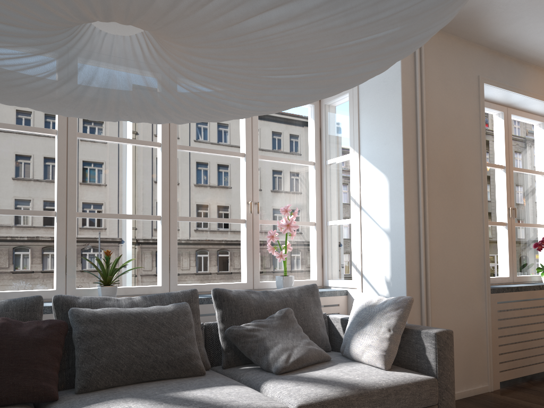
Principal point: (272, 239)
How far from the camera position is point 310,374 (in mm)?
2529

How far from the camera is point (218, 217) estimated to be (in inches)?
2093

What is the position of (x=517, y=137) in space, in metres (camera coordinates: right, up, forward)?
(24.97, 10.39, 47.85)

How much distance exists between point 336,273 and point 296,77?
99.2 ft

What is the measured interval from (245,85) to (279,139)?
176 ft

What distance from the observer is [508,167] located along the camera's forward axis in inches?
173

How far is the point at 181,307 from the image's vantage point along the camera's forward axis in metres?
2.67

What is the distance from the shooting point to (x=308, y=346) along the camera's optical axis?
2776 millimetres

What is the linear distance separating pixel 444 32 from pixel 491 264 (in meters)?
47.1

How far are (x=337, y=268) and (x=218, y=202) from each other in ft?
83.5

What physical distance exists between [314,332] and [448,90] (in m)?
2.13

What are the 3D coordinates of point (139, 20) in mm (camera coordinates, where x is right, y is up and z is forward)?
(-224, 368, 792)

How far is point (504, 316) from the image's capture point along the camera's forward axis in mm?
3860

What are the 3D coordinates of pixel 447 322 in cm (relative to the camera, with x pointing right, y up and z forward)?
(130, -62, 350)

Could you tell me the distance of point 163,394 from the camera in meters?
2.15

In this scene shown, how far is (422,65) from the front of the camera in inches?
135

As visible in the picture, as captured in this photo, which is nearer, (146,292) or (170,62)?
(170,62)

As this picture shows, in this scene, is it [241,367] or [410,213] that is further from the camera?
[410,213]

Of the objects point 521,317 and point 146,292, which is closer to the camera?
point 146,292

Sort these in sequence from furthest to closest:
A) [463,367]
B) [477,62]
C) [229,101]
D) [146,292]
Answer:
[477,62], [463,367], [146,292], [229,101]

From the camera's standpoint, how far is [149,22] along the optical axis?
787mm

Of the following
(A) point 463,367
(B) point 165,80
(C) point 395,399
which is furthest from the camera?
(A) point 463,367

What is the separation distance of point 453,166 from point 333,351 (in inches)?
66.5
